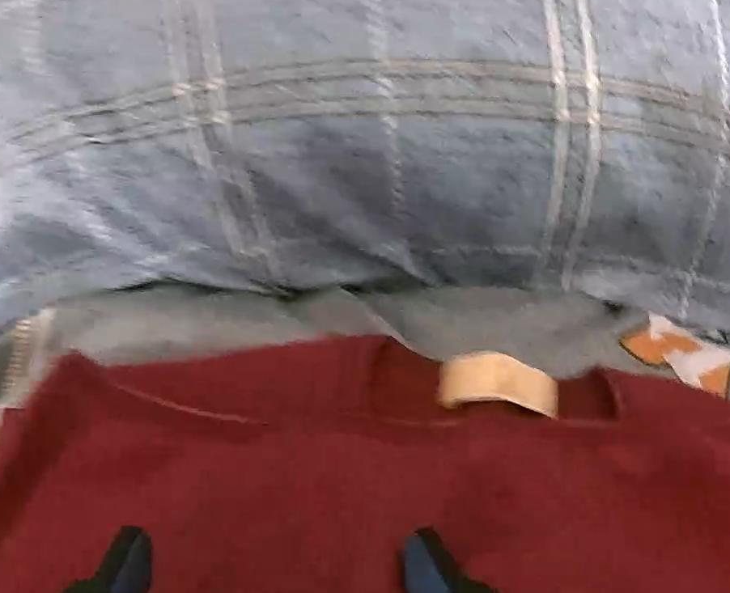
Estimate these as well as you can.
What's the camera depth reading for the red garment near (344, 498) in centimetres? Answer in a sentence. -> The red garment near (344, 498) appears at a camera distance of 13 centimetres.
Report the depth value at the smooth tan fabric label near (499, 391). I need it in centimetres. Answer in a sentence. -> The smooth tan fabric label near (499, 391) sits 17 centimetres from the camera.
How far is the spot at (323, 165) from me, looking through this camera in centimetres? Answer in a sentence. -> The distance from the camera to the spot at (323, 165) is 22 centimetres.
I wonder if the spot at (466, 298) is further away from the camera than the spot at (244, 419). (Y/N) -> Y
Distance to the spot at (260, 18) exceeds distance to the spot at (244, 516) by how much in centimetres? Answer in a sentence. -> Relative to the camera, the spot at (260, 18) is deeper than the spot at (244, 516) by 7 centimetres.
From where this photo was taken, how far away is the spot at (31, 499) in centimetres? Answer in a sentence. -> In this image, the depth of the spot at (31, 499) is roughly 13 centimetres.
